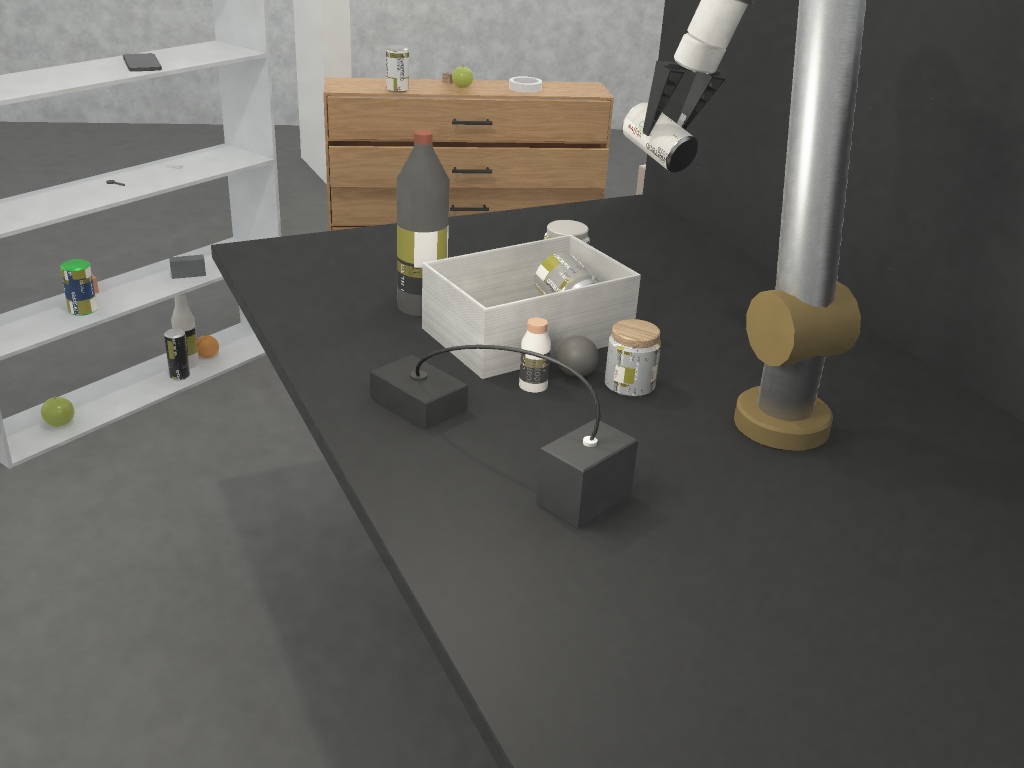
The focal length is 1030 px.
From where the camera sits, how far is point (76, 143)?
457.4 cm

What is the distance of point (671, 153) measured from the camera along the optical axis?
164.8 cm

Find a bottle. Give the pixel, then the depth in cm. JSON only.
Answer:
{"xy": [533, 366], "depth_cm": 156.9}

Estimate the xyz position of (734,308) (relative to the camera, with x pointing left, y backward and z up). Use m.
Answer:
(-0.408, -1.898, 0.138)

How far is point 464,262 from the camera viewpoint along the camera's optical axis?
5.728 feet

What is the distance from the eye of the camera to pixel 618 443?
51.62 inches

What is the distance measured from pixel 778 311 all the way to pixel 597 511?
37.5 cm

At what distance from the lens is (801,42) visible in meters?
1.303

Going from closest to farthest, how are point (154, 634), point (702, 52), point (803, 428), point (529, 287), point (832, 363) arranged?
point (803, 428)
point (702, 52)
point (832, 363)
point (529, 287)
point (154, 634)

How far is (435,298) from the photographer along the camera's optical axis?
1695mm

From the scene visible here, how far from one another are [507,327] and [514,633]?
0.594 metres

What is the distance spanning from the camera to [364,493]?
1340 millimetres

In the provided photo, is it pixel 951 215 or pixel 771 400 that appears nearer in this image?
pixel 771 400

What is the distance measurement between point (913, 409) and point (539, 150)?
171.3 cm

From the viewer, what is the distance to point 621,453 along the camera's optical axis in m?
1.304

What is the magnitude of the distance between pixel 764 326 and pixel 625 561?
0.413 m

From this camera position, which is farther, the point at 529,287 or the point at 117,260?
the point at 117,260

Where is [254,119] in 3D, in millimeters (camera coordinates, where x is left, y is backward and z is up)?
(679, -2727, 697)
